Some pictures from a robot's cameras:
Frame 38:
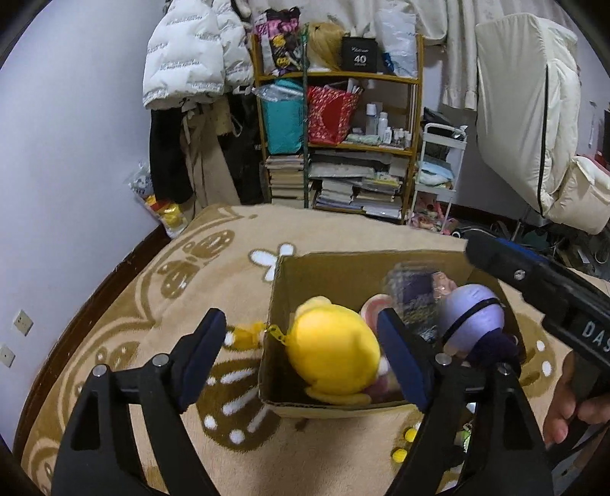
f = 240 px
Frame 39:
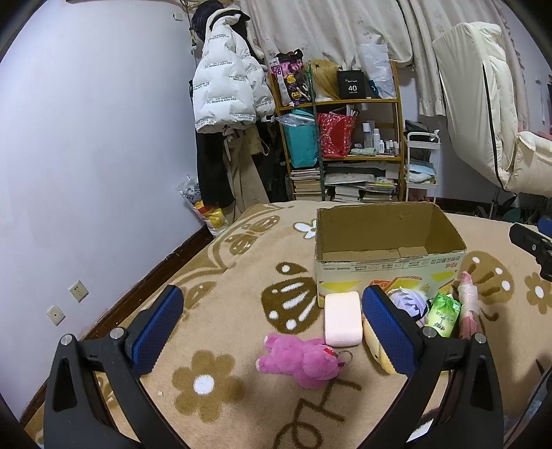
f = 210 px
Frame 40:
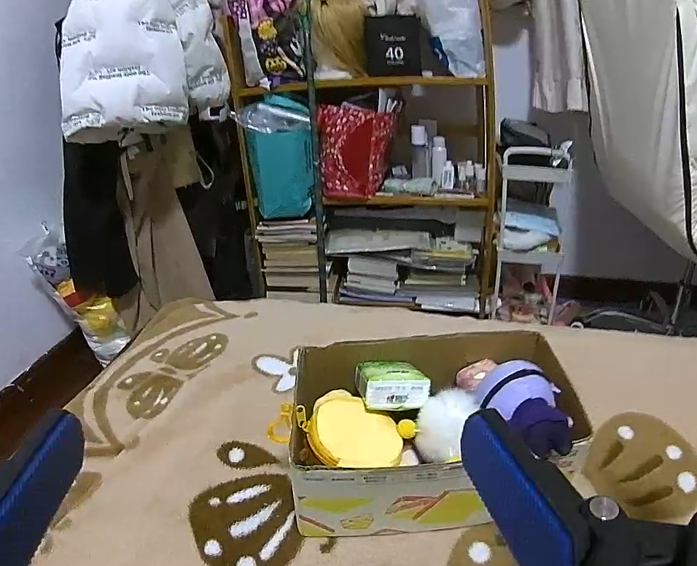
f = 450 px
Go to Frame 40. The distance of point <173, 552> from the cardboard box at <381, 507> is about 18.6 cm.
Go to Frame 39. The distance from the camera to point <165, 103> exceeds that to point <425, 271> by 79.9 cm.
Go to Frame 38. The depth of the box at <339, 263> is 23.8 cm.
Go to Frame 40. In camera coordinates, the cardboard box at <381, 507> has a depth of 32.4 cm.
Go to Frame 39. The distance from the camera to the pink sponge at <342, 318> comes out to 25.7 cm.
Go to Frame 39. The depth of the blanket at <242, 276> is 42.5 cm.
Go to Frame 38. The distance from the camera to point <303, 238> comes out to 44.4 cm.
